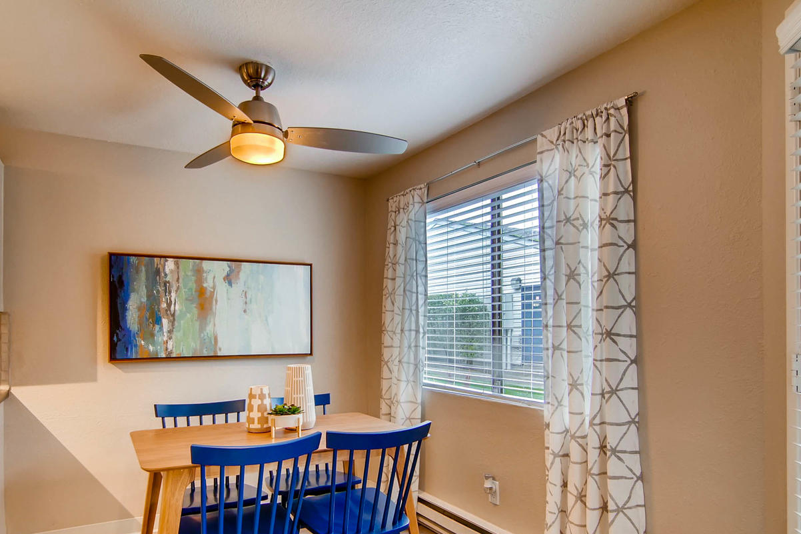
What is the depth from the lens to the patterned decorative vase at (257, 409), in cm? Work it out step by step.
Edges: (258, 385), (258, 432)
Actual span across the line of sight ≈ 21.8 cm
Apparent span = 432 − 385 = 47 px
Focal length ≈ 490 px
Depth = focal length × actual span / apparent span = 490 × 21.8 / 47 = 227.3 cm
